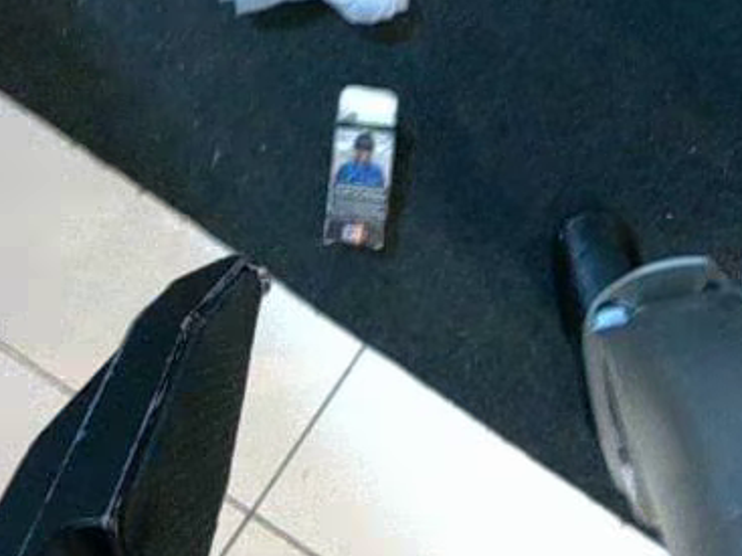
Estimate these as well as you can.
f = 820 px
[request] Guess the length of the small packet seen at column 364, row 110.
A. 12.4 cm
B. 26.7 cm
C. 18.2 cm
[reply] A. 12.4 cm
